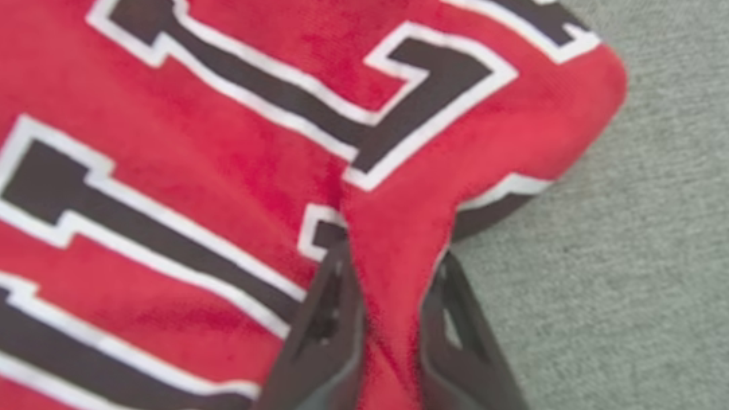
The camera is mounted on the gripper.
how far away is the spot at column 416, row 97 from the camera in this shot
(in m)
Roughly 0.102 meters from the viewpoint.
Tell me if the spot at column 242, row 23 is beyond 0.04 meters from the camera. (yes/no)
yes
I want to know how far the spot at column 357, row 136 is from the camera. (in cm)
That's 10.5 centimeters.
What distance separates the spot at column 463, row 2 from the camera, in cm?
Estimated at 10.6 centimeters.
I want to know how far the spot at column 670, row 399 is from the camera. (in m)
I'd estimate 0.118 meters.
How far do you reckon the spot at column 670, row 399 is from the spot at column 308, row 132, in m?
Roughly 0.079 meters.
